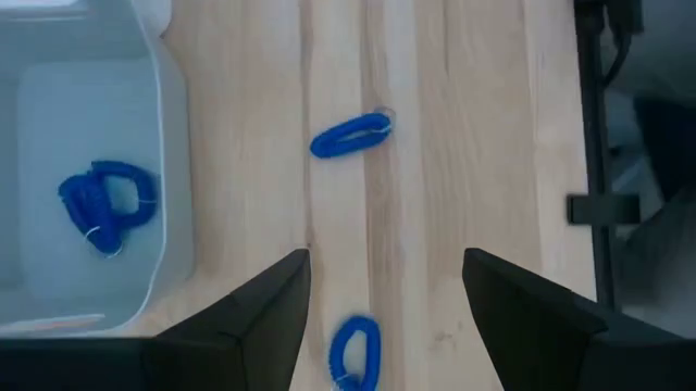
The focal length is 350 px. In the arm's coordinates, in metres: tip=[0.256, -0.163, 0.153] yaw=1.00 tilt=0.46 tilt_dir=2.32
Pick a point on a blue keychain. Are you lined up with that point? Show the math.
Blue keychain: at (353, 136)
Where the gripper would land: (340, 243)
Offset right in the picture: about 0.011 m
Offset up in the picture: about 0.083 m
Picture right, in the arm's axes = (cos(yaw), sin(yaw)) = (cos(1.00), sin(1.00)) = (0.540, 0.841)
Picture up, in the arm's axes = (-sin(yaw), cos(yaw)) = (-0.841, 0.540)
Move = offset right * picture right + offset up * picture up = 0.011 * (0.540, 0.841) + 0.083 * (-0.841, 0.540) = (-0.064, 0.054) m
Goal = tip + move = (0.256, -0.163) + (-0.064, 0.054) = (0.192, -0.109) m
Distance to move = sqrt((-0.064)^2 + 0.054^2) = 0.084 m
Lined up (within 0.02 m)? 0.084 >= 0.02, so no
